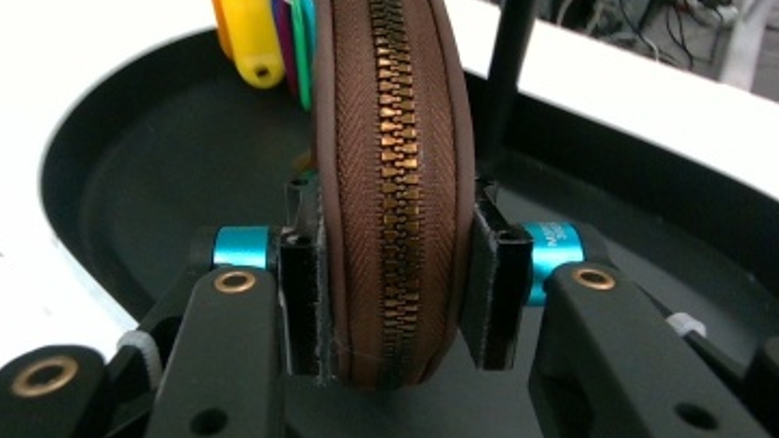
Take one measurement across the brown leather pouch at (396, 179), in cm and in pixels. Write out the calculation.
Actual span ~ 3.0 cm
Opposite edges: (322, 184), (473, 175)
Span in pixels = sqrt((473 - 322)**2 + (184 - 175)**2) = 151 px
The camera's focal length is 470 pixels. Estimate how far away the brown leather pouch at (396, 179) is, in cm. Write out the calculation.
Depth = focal length * actual span / span in pixels = 470 * 3.0 / 151 = 9.3 cm
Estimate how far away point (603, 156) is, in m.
0.176
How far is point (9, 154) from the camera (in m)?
0.222
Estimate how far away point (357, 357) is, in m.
0.098
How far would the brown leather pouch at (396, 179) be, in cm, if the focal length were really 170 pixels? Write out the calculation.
Depth = focal length * actual span / span in pixels = 170 * 3.0 / 151 = 3.4 cm
